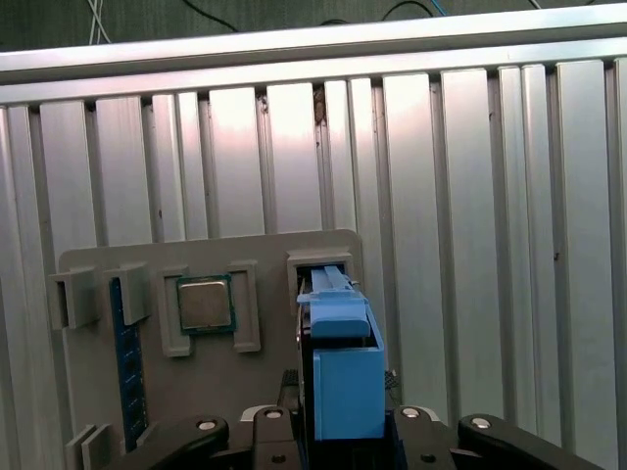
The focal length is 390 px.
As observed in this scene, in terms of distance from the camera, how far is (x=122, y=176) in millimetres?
271

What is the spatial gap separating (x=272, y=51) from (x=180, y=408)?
256 millimetres

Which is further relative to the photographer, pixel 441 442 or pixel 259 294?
pixel 259 294

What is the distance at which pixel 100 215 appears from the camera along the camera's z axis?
27.5 cm

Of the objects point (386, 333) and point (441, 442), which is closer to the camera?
point (441, 442)

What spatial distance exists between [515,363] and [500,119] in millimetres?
172

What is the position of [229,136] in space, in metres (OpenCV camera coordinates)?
(-0.056, -0.071, 0.269)

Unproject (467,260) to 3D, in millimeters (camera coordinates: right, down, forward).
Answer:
(110, 15, 271)

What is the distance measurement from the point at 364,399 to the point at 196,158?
0.211m

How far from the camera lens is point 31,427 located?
0.915 feet

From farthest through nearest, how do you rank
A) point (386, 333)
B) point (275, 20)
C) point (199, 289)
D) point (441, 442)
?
point (275, 20) > point (386, 333) > point (199, 289) > point (441, 442)

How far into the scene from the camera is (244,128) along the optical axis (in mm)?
269

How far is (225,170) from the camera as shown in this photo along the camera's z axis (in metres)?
0.270

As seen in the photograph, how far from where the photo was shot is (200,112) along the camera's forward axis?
0.274 m

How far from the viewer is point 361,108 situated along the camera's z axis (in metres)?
0.267

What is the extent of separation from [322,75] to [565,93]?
169 millimetres

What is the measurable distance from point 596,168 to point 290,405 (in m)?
0.271

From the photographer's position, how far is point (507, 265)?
0.272 metres

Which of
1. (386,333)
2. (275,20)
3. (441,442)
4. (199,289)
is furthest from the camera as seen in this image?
(275,20)

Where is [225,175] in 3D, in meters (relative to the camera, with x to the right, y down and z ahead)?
(-0.059, -0.044, 0.270)

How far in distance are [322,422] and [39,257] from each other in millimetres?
257

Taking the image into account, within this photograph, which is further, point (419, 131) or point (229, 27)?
point (229, 27)

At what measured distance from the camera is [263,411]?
113 mm
